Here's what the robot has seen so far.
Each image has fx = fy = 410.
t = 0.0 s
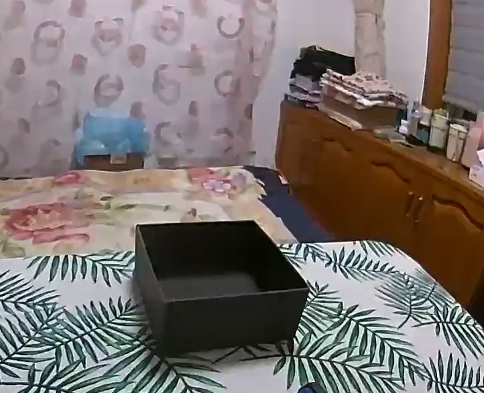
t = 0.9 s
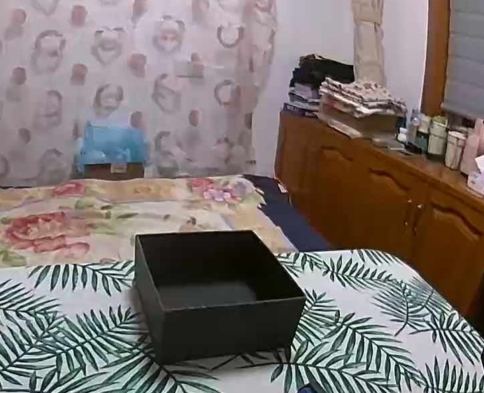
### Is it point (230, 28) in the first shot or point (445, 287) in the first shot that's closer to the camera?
point (445, 287) in the first shot

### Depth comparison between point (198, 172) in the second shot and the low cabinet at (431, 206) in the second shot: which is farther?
point (198, 172) in the second shot

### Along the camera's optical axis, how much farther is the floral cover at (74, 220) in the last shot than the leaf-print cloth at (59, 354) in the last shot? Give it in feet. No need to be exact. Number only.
3

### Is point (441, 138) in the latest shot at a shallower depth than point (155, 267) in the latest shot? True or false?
False

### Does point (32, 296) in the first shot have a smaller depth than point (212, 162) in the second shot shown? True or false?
True

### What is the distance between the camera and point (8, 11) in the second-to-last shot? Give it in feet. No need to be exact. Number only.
5

